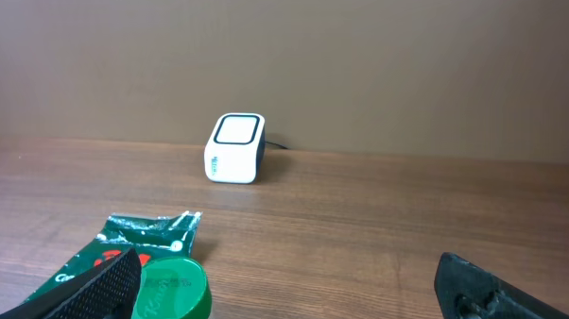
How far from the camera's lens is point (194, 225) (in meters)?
0.373

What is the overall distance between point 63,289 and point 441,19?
1.937 feet

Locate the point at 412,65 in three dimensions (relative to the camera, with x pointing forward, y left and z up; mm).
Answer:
(537, -228, 167)

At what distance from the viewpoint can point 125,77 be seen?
2.141ft

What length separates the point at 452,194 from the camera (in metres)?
0.477

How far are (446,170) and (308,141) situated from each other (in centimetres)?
26.6

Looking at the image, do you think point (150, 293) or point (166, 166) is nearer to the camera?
point (150, 293)

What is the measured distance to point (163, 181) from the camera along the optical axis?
541 mm

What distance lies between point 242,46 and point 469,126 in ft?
1.485

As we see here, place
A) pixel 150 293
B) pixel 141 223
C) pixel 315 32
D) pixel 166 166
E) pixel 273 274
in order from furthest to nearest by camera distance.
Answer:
pixel 166 166
pixel 315 32
pixel 141 223
pixel 273 274
pixel 150 293

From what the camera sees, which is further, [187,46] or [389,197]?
[187,46]

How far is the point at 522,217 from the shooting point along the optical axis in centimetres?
42.1

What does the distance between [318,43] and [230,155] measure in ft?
0.843

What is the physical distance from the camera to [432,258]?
1.168ft

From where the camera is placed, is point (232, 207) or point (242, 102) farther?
point (242, 102)

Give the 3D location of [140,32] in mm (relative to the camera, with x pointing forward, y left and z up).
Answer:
(603, 285, 252)

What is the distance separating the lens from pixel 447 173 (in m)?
0.541

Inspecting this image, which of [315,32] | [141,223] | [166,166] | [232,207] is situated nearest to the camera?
[141,223]

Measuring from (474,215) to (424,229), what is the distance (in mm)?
85

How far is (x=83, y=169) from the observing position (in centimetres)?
59.4

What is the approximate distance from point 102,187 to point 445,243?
21.10 inches

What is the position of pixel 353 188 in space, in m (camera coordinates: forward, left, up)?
(0.506, -0.113, -0.047)

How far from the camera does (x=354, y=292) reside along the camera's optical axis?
0.316 meters
